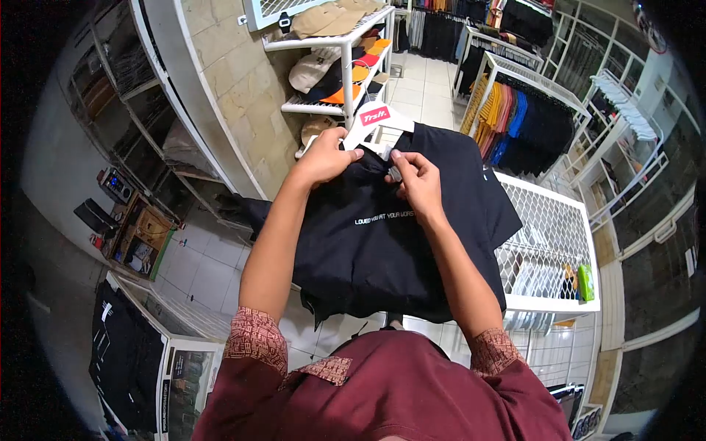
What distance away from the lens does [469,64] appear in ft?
6.815

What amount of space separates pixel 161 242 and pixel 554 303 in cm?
253.5

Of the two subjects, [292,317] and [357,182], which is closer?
[357,182]

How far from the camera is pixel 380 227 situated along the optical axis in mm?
429

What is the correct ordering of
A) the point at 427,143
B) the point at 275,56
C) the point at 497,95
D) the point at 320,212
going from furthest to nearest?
the point at 497,95 > the point at 275,56 > the point at 320,212 > the point at 427,143

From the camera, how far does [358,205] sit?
0.451 m

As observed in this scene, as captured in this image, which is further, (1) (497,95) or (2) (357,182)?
(1) (497,95)

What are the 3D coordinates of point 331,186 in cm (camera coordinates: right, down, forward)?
(-6.9, -6.6, 45.6)

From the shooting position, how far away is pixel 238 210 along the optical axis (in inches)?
43.91

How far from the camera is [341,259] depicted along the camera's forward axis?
45.0cm

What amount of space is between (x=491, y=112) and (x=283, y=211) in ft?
5.436

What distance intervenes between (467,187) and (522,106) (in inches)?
58.88

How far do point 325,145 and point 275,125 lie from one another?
22.20 inches

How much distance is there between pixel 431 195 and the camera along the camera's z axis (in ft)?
1.139

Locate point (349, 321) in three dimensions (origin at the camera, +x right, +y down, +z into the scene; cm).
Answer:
(-10.6, 66.0, 135.5)

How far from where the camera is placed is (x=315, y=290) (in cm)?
52.2

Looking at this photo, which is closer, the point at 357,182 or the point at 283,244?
the point at 283,244

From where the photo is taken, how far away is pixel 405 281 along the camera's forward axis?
432 mm

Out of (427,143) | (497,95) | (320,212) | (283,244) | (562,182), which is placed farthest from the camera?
(562,182)

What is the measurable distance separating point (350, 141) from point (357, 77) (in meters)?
0.645

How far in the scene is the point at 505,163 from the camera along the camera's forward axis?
182.3 cm

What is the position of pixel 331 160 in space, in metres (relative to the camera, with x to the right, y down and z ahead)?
(-0.049, -0.083, 0.312)

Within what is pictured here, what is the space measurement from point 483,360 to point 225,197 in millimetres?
1291
